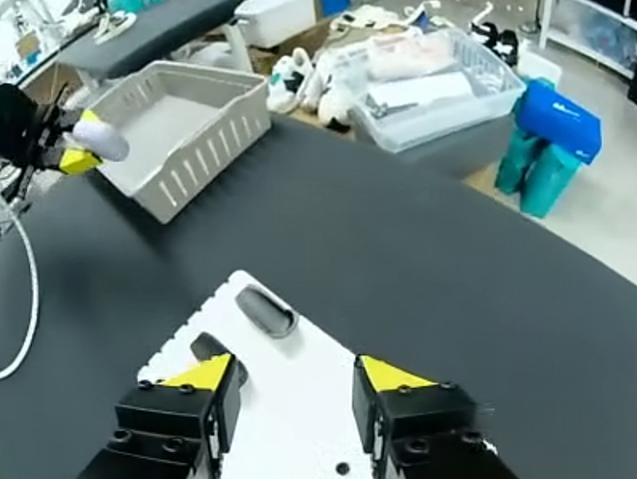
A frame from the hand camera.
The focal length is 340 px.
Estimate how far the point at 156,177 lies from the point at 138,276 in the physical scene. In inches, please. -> Approx. 4.8 in.
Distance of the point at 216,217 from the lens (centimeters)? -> Approx. 39.6 cm.
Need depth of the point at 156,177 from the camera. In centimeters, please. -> Approx. 34.5 cm.
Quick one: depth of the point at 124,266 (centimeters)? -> Approx. 37.3 cm.
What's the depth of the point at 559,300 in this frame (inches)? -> Approx. 10.7 in.
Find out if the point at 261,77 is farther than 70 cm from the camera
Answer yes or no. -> No.
